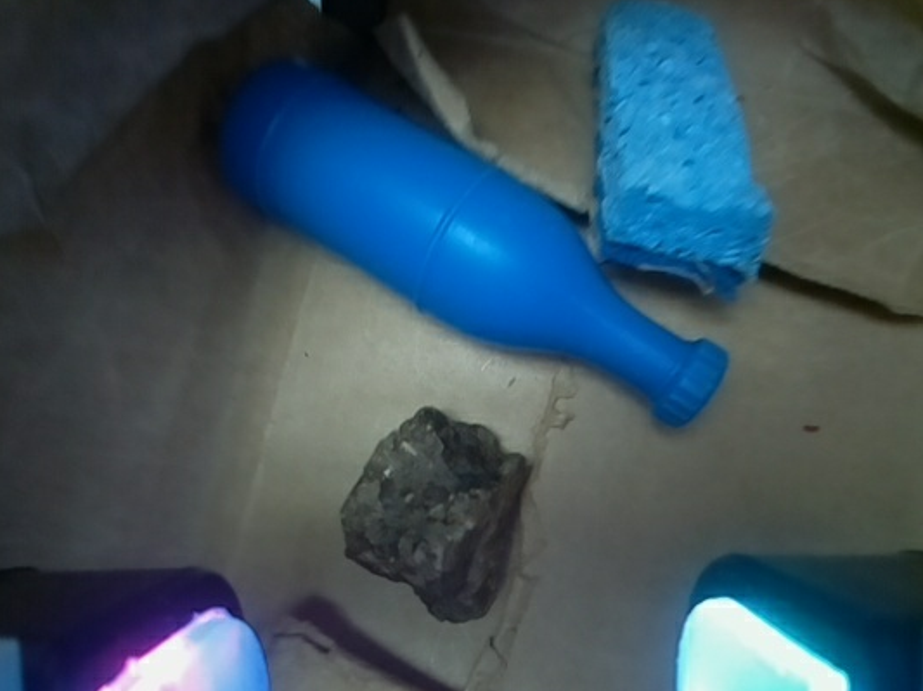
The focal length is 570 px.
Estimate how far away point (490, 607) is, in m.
0.111
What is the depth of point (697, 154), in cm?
10.2
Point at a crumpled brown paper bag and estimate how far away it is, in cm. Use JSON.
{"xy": [103, 419], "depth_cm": 11.4}
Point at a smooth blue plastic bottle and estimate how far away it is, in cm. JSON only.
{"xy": [449, 236], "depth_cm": 10.5}
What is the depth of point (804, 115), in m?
0.136
